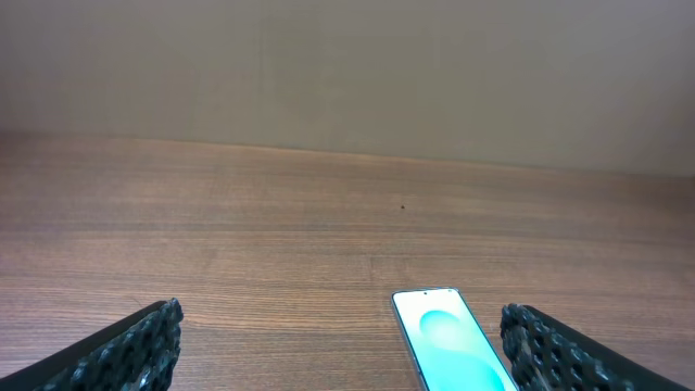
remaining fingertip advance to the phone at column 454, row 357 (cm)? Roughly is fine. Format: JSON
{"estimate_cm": 12}

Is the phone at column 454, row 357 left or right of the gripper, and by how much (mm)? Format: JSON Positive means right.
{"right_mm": 85}

